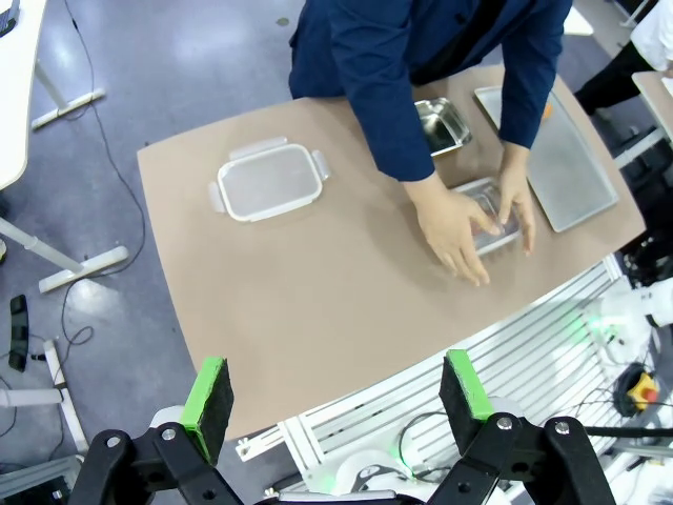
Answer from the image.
Point (x=398, y=165) lies at roughly 0.59 m from the camera.
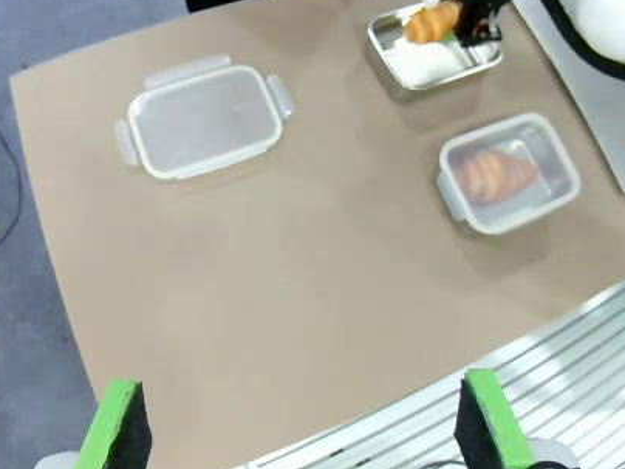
Point (x=358, y=301) lies at roughly 0.68 m from the camera.
